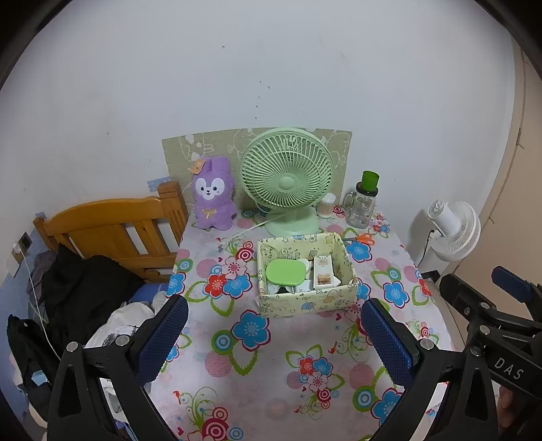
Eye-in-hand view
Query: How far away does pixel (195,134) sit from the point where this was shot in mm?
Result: 536
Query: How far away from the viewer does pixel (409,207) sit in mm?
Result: 807
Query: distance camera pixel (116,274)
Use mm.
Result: 730
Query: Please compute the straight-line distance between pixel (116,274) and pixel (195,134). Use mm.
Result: 702
